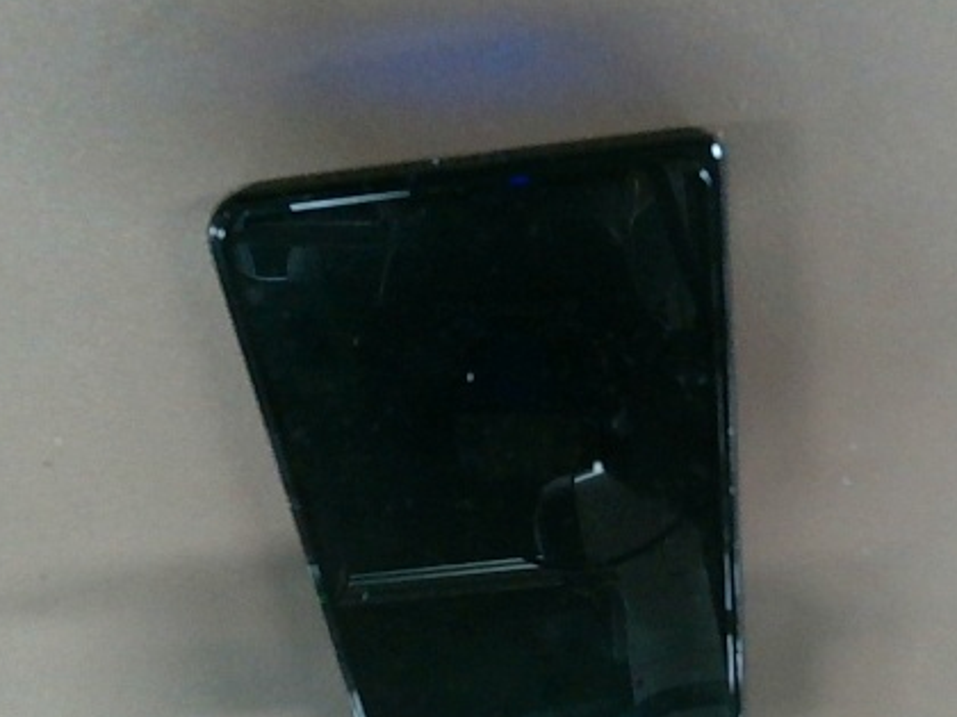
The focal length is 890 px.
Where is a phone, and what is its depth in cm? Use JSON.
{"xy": [484, 342], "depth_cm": 12.5}
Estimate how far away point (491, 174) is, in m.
0.115
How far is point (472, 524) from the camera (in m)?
0.139
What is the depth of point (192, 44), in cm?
11.7
